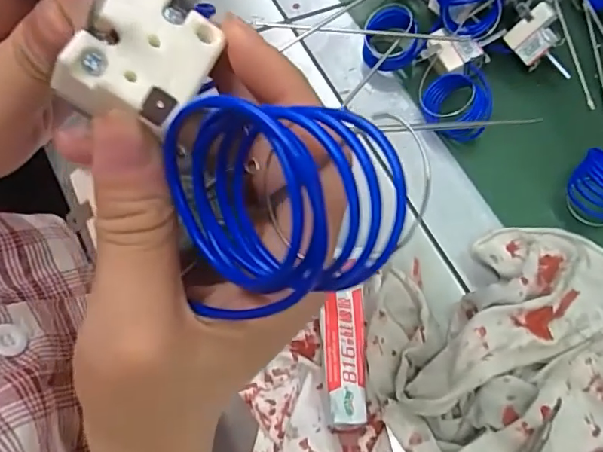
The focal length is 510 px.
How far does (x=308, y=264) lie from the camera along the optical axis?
0.116 m

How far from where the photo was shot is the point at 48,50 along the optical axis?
14.8 cm

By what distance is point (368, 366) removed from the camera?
12.15 inches

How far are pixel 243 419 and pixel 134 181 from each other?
0.831 ft

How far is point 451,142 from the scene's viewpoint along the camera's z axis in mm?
385

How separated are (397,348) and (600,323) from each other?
4.95 inches

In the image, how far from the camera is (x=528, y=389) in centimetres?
28.8

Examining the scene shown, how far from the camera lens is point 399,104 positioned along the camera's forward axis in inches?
15.83

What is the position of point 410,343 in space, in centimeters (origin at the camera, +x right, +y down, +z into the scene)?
(6.8, 7.4, 31.8)

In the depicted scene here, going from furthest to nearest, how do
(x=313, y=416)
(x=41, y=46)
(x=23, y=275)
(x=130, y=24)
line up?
(x=313, y=416) > (x=23, y=275) > (x=41, y=46) > (x=130, y=24)

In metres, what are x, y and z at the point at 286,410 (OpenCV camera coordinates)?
(-0.009, 0.115, 0.322)

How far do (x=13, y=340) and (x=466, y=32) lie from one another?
1.166ft

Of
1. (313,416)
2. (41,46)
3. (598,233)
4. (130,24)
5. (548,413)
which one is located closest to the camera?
(130,24)

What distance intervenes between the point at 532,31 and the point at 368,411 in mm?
298

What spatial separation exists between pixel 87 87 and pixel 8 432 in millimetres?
114

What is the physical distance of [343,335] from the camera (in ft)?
1.036

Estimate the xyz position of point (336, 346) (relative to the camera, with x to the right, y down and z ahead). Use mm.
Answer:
(22, 75, 315)

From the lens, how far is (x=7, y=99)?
0.157 metres

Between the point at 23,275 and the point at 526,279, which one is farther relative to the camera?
the point at 526,279

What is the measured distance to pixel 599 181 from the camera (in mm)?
350

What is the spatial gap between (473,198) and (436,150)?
4.6 cm

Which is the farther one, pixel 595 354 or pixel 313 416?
pixel 313 416
